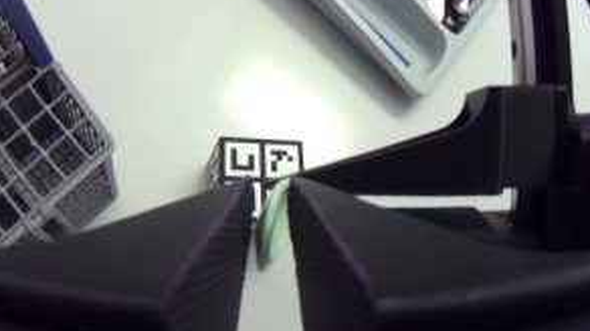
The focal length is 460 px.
Give an estimate of the distance between the point at (386, 174) and the point at (17, 142). In m, please.

0.198

How far from the camera would you say the point at (310, 21) is, in m?

0.436

Tell me how far into the scene the point at (318, 65) sits, measured from the camera. In m, please.

0.423

So how far is the point at (318, 65) from the point at (112, 114), in m?

0.194

What's the range from the camera to the point at (386, 174), in m?

0.134

Does the point at (586, 301) lie farther from the camera than the point at (17, 142)? Write 1 for yes and 0 for no.

0

